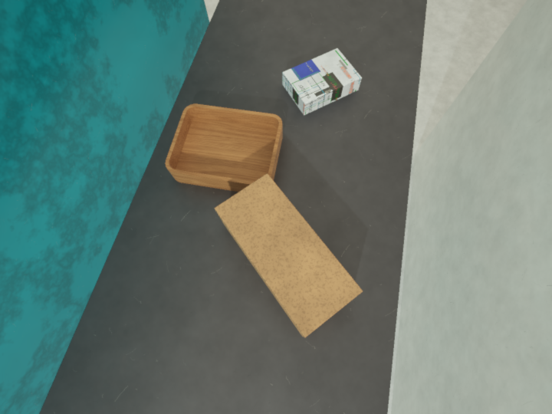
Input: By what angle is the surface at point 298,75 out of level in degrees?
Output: ~0 degrees.
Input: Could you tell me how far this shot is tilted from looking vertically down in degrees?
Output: ~22 degrees.
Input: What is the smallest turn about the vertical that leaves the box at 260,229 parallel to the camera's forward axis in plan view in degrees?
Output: ~31 degrees.
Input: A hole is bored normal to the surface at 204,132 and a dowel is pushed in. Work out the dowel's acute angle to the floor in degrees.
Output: ~90 degrees.
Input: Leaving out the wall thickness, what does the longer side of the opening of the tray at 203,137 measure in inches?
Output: ~8 in.
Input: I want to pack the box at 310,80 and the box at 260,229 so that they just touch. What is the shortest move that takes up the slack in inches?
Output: ~8 in.
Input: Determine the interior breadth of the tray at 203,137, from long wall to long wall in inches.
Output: ~6 in.
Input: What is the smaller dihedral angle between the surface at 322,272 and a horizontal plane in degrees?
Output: ~0 degrees.
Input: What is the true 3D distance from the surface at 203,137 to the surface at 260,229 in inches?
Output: ~12 in.
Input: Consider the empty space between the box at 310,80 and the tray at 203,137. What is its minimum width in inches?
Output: ~3 in.
